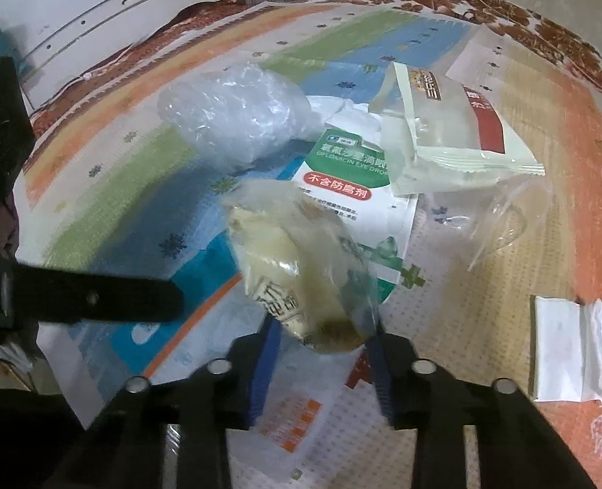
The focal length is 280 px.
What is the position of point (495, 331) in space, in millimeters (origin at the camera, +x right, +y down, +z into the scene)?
(106, 48, 122)

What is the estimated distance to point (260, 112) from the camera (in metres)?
0.157

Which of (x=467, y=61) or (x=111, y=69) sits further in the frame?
(x=111, y=69)

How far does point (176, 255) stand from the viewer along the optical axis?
177 mm

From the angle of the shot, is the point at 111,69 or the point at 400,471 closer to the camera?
the point at 400,471

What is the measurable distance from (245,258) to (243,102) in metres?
0.106

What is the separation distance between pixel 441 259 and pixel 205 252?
0.146m

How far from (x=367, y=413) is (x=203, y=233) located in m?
0.148

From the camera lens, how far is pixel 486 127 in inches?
3.88

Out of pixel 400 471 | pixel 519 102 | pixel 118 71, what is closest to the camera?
pixel 400 471

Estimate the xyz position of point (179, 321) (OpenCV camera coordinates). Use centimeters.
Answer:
(-7.1, 4.4, 14.9)

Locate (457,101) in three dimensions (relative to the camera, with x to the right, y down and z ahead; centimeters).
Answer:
(7.2, -6.8, 10.5)

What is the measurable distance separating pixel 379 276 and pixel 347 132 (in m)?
0.109

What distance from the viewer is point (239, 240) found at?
10.4 centimetres

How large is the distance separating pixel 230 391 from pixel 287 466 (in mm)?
68

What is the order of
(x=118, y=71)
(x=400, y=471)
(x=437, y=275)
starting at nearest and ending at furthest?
(x=400, y=471), (x=437, y=275), (x=118, y=71)

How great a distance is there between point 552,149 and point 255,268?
30.4 cm

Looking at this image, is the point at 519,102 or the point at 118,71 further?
the point at 118,71

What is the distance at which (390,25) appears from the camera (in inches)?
16.18

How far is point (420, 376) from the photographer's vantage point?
7.1cm

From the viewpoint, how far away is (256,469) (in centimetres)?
9.9

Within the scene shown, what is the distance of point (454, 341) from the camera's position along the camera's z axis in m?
0.123

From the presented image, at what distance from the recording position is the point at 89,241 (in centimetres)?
19.9
